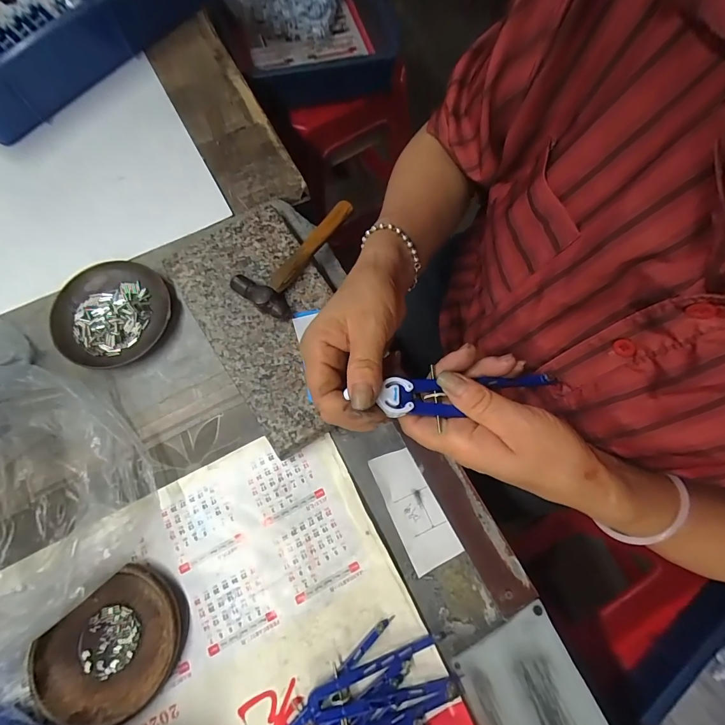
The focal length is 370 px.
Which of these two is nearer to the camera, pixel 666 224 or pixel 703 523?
pixel 666 224

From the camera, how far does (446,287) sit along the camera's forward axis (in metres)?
0.471

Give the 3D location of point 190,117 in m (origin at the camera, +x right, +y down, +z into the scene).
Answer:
(-0.225, -0.321, 0.480)

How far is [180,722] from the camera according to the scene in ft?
0.985

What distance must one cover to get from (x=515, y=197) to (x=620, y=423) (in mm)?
175

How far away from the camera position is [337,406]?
23.3 cm

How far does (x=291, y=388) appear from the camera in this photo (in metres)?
0.352

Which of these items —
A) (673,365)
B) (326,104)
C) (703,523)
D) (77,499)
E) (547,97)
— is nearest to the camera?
(673,365)

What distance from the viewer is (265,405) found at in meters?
0.348

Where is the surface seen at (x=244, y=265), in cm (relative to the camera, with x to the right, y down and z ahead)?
(-12.5, -10.2, 38.8)

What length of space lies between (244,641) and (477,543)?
0.222 metres

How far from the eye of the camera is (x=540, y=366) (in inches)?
11.19

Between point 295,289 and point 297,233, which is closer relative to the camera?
point 295,289

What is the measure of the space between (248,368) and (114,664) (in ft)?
0.878

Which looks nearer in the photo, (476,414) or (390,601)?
(476,414)

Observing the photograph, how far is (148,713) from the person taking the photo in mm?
300

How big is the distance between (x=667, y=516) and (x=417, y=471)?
7.38 inches

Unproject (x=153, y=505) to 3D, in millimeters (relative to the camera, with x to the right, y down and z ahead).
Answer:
(-195, 133, 341)

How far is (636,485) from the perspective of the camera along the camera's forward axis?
241mm

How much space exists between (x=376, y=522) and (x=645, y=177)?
0.319 m

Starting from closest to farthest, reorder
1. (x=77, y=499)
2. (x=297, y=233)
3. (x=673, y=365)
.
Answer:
1. (x=673, y=365)
2. (x=77, y=499)
3. (x=297, y=233)

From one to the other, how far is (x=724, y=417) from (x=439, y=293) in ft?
1.021

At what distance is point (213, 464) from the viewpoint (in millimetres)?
354
